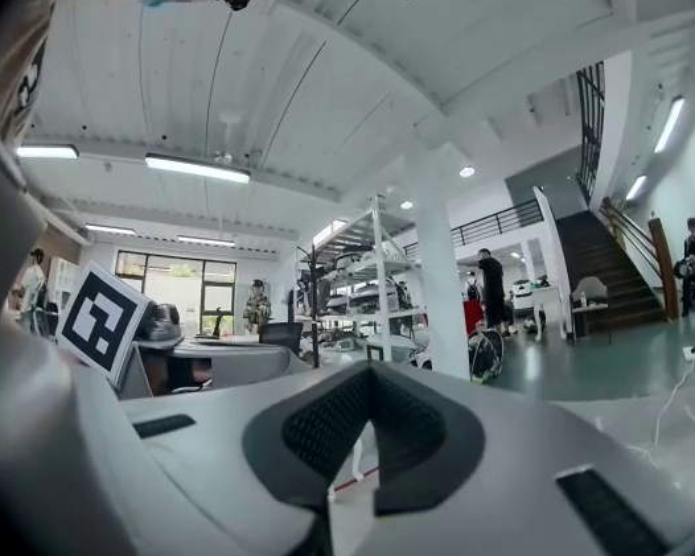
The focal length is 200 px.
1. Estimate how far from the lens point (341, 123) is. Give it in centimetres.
About 155.9 cm
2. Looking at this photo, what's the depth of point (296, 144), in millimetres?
About 1815 mm
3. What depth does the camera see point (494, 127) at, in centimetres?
About 378.3 cm
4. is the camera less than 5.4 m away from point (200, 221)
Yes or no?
Yes
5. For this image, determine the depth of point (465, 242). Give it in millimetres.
About 5923 mm
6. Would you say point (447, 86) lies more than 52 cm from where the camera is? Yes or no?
Yes
